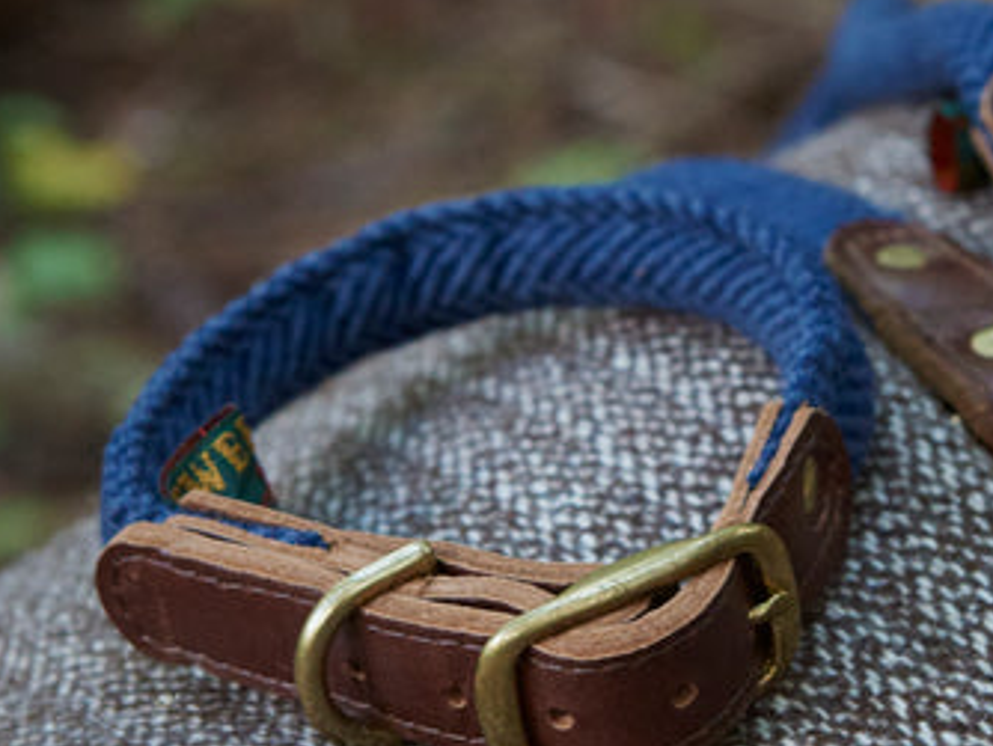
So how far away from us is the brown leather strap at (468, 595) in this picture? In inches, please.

15.4 inches

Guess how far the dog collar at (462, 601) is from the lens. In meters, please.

0.393 meters

